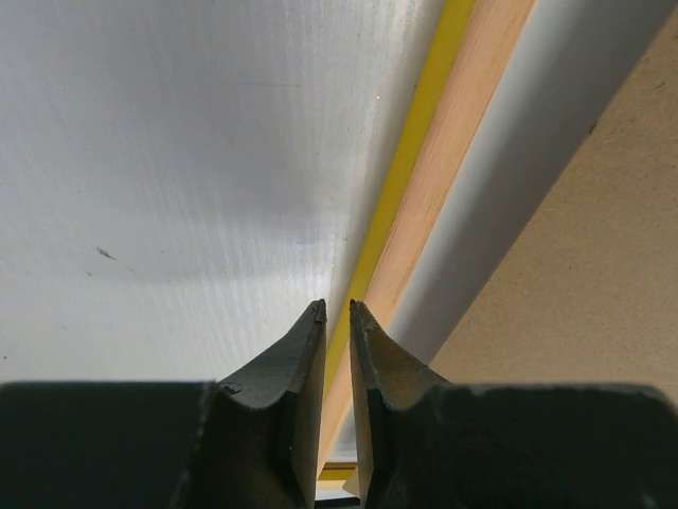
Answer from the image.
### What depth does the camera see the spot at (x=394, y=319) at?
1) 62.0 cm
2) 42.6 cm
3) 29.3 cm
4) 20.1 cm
4

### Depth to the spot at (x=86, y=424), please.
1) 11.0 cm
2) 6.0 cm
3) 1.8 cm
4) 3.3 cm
4

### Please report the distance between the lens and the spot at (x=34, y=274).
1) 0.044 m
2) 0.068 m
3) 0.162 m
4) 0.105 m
3

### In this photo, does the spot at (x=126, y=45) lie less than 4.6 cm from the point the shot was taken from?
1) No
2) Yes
1

